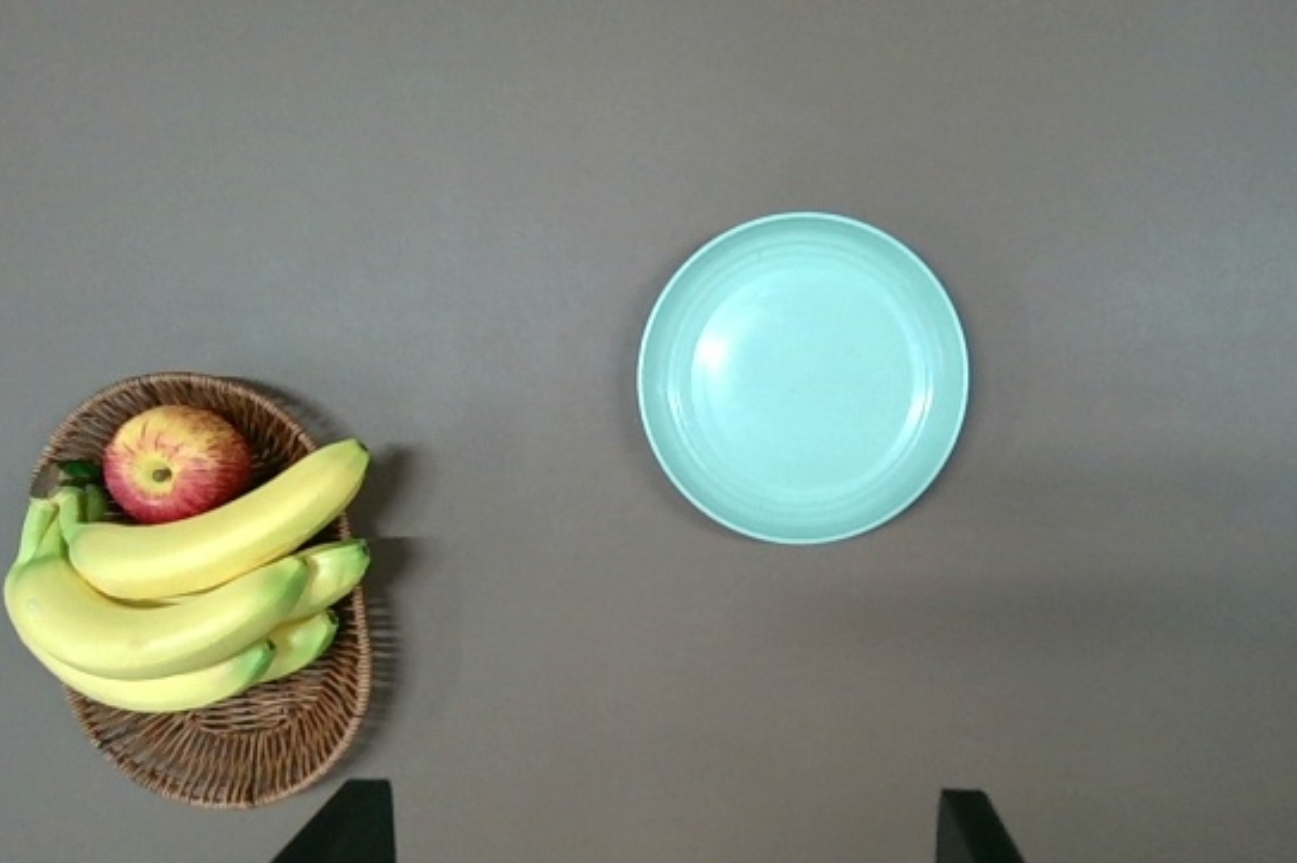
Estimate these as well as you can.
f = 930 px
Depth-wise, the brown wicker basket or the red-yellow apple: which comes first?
red-yellow apple
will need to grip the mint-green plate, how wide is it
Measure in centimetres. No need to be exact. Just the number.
20
